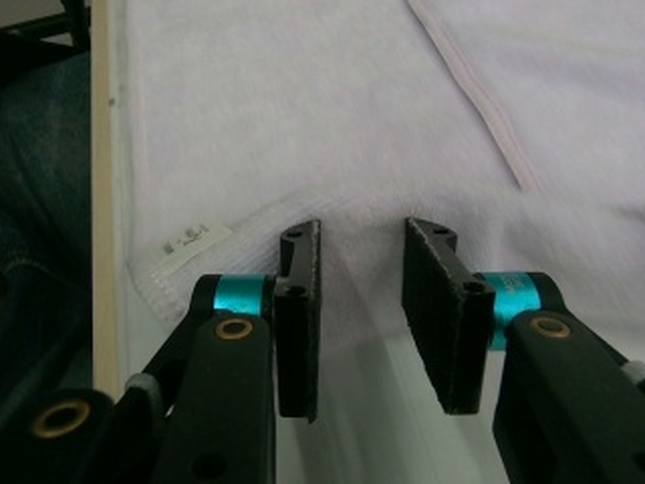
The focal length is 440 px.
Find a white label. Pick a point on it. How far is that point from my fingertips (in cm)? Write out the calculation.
Where the fingertips would meet: pixel (352, 267), depth ≈ 11.2 cm
White label: pixel (204, 234), depth ≈ 12.0 cm
Ahead = object depth - fingertip depth = 12.0 - 11.2 = 0.8 cm
Right of the fingertips ≈ -4.0 cm
Down from the fingertips ≈ -0.8 cm
Distance = sqrt(ahead^2 + right^2 + down^2) = sqrt(0.8^2 + (-4.0)^2 + (-0.8)^2) = 4.2 cm
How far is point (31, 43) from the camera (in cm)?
31.6
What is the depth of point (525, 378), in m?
0.062
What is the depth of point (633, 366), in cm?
6.3
